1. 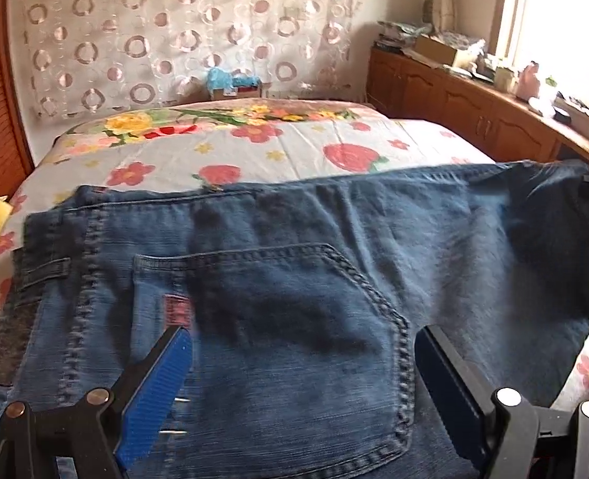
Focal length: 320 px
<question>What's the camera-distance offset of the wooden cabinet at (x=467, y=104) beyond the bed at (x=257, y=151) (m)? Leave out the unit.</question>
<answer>0.98</answer>
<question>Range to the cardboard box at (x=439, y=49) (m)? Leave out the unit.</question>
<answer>1.47</answer>
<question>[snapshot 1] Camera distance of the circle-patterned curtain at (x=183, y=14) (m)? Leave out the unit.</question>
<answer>1.46</answer>
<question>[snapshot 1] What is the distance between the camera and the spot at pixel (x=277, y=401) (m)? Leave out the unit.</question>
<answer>0.14</answer>
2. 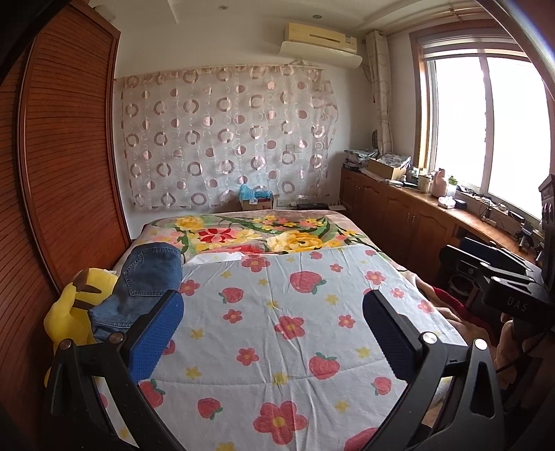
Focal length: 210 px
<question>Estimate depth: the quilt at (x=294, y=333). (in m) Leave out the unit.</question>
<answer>0.33</answer>
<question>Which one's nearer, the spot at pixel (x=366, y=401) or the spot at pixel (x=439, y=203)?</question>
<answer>spot at pixel (x=366, y=401)</answer>
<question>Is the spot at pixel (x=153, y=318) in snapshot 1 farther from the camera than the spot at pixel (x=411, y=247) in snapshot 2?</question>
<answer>no</answer>
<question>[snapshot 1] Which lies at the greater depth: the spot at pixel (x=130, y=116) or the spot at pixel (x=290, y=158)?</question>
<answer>spot at pixel (x=130, y=116)</answer>
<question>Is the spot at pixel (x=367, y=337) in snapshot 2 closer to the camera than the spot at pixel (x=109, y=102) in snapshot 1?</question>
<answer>yes</answer>
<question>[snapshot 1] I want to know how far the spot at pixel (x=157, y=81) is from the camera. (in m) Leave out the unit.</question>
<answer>1.66</answer>
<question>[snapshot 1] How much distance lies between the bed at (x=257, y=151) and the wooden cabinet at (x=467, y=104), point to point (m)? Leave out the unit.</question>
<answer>1.45</answer>
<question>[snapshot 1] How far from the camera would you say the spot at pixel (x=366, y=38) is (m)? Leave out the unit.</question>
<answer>1.87</answer>
